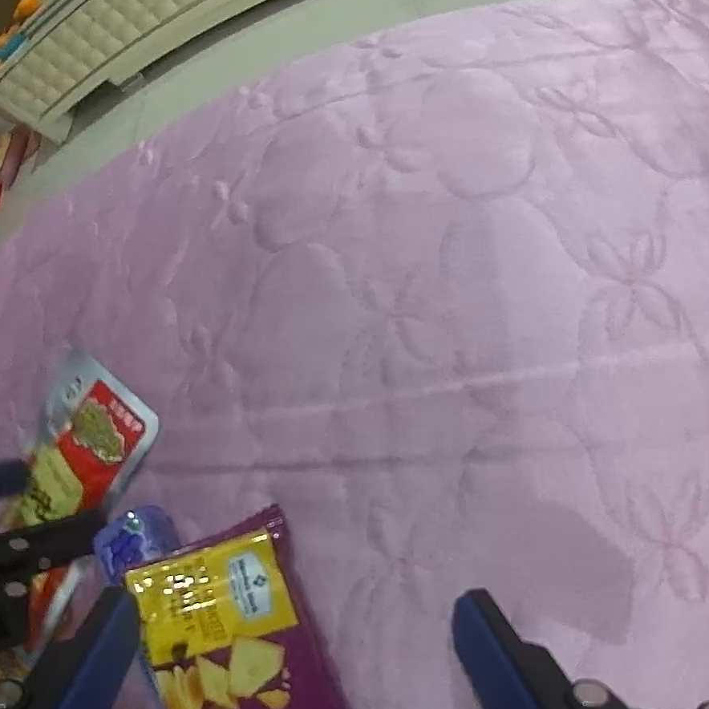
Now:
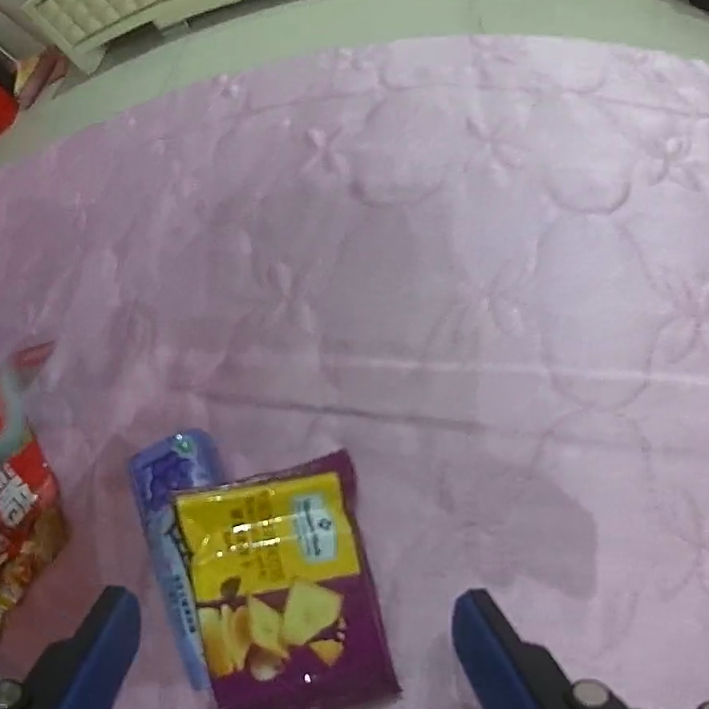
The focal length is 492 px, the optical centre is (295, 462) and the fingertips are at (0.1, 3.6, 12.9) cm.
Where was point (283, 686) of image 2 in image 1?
out of view
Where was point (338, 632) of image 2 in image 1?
[283, 682]
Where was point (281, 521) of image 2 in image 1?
[219, 583]
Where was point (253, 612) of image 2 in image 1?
[202, 670]
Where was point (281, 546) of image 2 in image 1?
[220, 607]
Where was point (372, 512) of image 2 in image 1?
[310, 562]
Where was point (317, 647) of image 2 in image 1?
[264, 698]
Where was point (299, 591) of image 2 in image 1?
[241, 647]
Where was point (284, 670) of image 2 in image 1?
out of view
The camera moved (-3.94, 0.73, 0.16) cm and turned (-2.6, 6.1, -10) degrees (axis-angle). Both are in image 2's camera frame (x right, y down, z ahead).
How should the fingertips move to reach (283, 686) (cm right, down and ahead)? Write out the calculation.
Same point in image 1: out of view, so can't triangulate
Depth ≈ 12.5 cm
Right of the camera ≈ -0.3 cm
Down from the camera ≈ 6.2 cm
From the fingertips = (right, down, depth) − fingertips = (-0.3, 6.2, 12.5) − (0.1, 3.6, 12.9) = (-0.4, 2.6, -0.4) cm
Would the fingertips close on that exact spot? no
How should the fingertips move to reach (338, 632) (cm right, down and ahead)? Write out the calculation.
Same point in image 1: (283, 682)
Lens distortion: significant, but it mostly cancels in the depth
Corrected for the turn = (283, 682) rotated by (2.6, -6.1, 10) degrees = (195, 648)
Shift in x = 195 − 338 = -143 px
Pixels from centre = 195 − 295 = -100 px
Depth = (focal length × move right − pixels from centre × move ahead) ÷ shift = (492 × (-3.94) − (-100) × 0.16) ÷ (-143) = (-1938.48 − (-16)) ÷ (-143) = -1922.48 ÷ (-143) = 13.4 cm
Right of the camera ≈ 1.2 cm
Down from the camera ≈ 4.8 cm
From the fingertips = (right, down, depth) − fingertips = (1.2, 4.8, 13.4) − (0.1, 3.6, 12.9) = (1.1, 1.2, 0.5) cm
Would the fingertips close on that exact spot? maybe
